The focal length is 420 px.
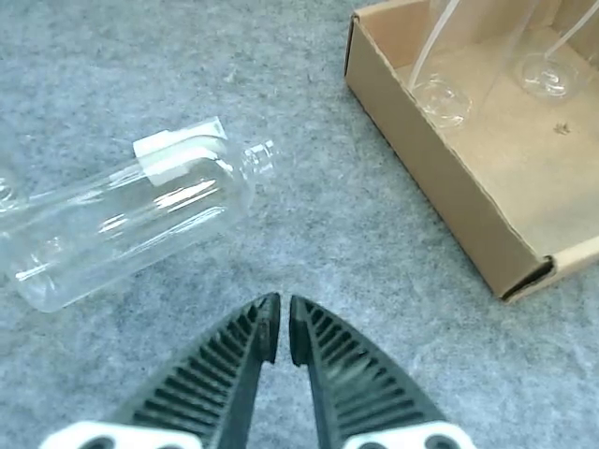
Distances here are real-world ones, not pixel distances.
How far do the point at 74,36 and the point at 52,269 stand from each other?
6.37 inches

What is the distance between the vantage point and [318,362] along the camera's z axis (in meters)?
0.097

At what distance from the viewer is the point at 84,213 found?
0.198 metres

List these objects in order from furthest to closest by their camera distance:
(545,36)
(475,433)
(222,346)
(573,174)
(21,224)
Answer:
(545,36)
(573,174)
(21,224)
(475,433)
(222,346)

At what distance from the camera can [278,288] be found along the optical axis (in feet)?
0.597

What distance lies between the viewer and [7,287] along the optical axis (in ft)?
0.586

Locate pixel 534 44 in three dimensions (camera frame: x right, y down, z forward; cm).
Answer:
(14.1, -11.4, 26.6)

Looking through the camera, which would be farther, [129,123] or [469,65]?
[469,65]

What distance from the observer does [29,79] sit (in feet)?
0.793

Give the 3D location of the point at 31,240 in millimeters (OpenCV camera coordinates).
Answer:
(-125, 7, 190)

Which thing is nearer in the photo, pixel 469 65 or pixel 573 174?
pixel 573 174

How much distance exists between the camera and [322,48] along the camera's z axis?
0.262 metres

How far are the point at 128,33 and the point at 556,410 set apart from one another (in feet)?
0.984

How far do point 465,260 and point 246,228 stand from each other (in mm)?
101

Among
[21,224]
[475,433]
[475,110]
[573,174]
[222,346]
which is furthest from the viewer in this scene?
[475,110]

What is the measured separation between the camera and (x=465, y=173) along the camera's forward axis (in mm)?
168

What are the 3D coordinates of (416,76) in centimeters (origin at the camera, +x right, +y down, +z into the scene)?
(5.7, -8.0, 22.7)

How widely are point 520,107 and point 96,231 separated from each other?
0.231 m

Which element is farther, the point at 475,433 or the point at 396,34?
the point at 396,34

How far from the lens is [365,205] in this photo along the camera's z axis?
205 mm

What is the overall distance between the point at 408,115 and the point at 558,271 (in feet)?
0.296

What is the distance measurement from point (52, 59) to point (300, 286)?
206mm

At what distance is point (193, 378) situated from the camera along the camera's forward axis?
0.092 meters
